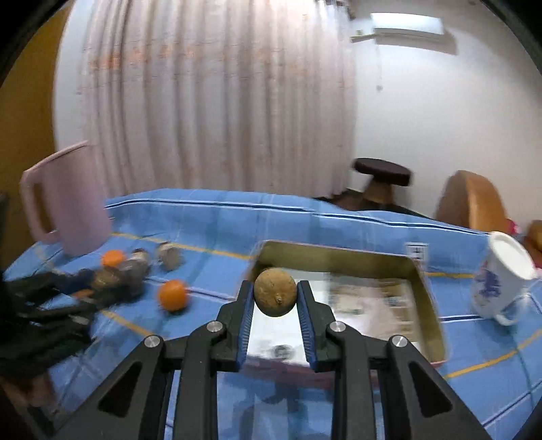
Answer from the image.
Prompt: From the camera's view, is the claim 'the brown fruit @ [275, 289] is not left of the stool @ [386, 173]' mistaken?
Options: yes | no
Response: yes

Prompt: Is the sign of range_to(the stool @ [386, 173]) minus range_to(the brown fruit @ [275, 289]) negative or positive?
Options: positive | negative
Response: positive

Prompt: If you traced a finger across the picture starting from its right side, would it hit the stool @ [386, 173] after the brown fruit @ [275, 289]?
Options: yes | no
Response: no

